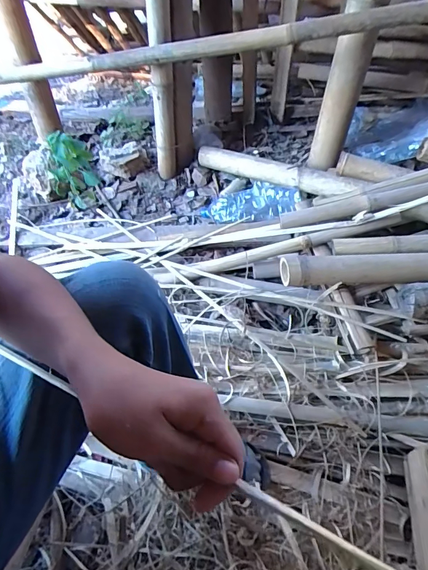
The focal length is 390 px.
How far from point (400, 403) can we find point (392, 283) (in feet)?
0.90

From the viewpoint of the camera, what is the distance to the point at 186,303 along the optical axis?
998mm

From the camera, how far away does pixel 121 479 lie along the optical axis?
73.3 cm

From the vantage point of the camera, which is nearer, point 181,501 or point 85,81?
point 181,501

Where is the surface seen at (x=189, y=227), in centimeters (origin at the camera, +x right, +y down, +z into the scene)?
(-7.4, -17.6, 117.8)

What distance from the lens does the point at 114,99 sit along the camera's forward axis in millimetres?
1665

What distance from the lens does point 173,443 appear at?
9.48 inches

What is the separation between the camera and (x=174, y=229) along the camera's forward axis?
1.17m

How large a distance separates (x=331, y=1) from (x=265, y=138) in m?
0.45

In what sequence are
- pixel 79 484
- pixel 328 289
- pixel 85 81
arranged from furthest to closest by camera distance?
1. pixel 85 81
2. pixel 328 289
3. pixel 79 484

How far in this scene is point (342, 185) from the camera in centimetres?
110.4

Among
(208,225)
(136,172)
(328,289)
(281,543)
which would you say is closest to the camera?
(281,543)

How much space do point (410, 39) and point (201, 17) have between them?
67.1cm

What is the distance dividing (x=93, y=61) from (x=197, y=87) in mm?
667

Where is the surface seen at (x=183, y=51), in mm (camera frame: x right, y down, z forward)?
(-78, -601, 986)

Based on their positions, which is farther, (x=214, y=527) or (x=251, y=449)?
(x=251, y=449)

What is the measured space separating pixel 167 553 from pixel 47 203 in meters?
1.04

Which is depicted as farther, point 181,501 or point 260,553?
point 181,501

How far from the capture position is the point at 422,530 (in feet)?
2.04

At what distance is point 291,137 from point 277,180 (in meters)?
0.32

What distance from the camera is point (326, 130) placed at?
1190 millimetres

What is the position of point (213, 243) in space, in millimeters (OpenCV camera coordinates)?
(-1, -120, 1116)

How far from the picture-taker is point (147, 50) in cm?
98.2
